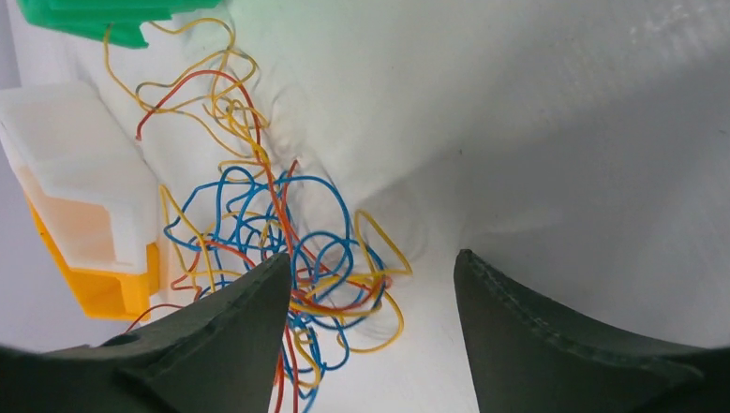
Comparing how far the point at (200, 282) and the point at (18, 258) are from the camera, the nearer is the point at (200, 282).
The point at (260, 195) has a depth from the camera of 24.7 cm.
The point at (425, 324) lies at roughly 18.7 cm from the camera.
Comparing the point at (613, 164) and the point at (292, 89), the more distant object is the point at (292, 89).
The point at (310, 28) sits 16.8 cm from the camera.
